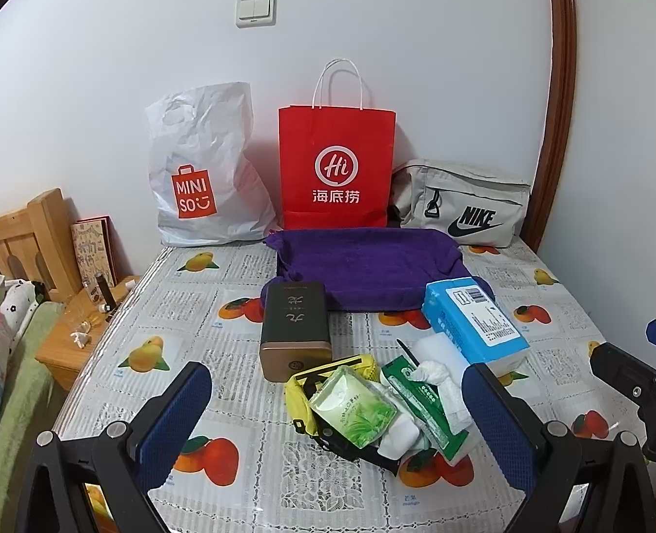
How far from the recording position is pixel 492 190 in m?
0.605

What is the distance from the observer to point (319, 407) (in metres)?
0.267

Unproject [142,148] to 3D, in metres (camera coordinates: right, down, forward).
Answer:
(-0.482, -0.309, 0.628)

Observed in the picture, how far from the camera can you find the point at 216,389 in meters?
0.321

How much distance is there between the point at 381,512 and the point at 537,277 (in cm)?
57.9

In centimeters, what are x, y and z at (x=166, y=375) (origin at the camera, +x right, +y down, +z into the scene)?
(-21.2, 13.9, 33.1)

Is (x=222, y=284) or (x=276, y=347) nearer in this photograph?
(x=276, y=347)

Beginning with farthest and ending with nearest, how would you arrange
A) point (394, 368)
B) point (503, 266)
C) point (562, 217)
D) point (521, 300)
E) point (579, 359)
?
point (562, 217) → point (503, 266) → point (521, 300) → point (579, 359) → point (394, 368)

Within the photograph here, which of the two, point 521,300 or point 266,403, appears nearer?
point 266,403

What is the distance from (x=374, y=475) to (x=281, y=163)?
55.1 centimetres

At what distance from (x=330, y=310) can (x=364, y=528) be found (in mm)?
312

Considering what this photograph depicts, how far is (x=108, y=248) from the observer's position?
0.725 m

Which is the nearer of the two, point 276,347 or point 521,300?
point 276,347

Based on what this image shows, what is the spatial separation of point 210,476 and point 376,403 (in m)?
0.186

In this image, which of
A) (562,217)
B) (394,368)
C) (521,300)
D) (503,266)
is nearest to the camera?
(394,368)

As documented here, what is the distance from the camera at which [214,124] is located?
0.459m

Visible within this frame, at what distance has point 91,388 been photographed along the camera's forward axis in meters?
0.289

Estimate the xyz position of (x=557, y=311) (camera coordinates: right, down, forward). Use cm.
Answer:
(44.5, 8.3, 45.2)

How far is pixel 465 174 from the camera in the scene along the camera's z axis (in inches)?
23.17

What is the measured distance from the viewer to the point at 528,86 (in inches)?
22.34

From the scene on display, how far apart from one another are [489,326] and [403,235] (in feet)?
1.021

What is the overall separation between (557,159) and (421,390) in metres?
0.775

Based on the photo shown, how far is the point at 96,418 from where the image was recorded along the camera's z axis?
254 mm
